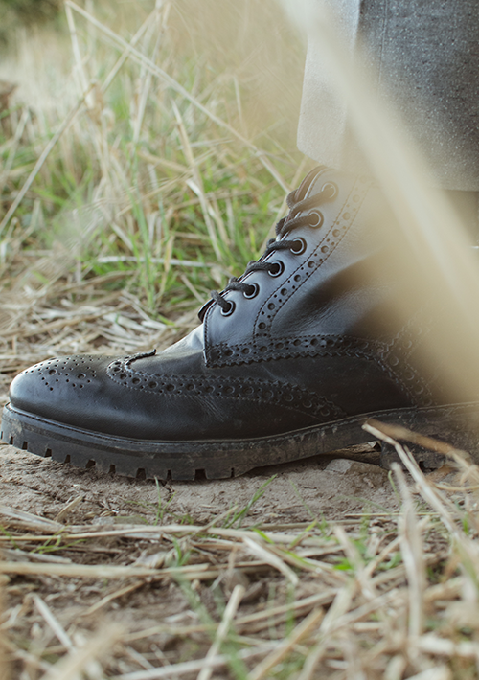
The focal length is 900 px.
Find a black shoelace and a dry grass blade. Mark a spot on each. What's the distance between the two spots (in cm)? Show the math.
Black shoelace: at (279, 242), depth: about 60.3 cm
Dry grass blade: at (412, 555), depth: about 37.7 cm
Offset in the image plane: about 16.2 cm
Depth offset = 60.3 - 37.7 = 22.6 cm
Distance = sqrt(offset in the image plane^2 + depth offset^2) = sqrt(16.2^2 + 22.6^2) = 27.8 cm
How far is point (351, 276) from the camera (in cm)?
57.5
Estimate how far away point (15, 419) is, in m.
0.599
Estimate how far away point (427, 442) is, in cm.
59.3
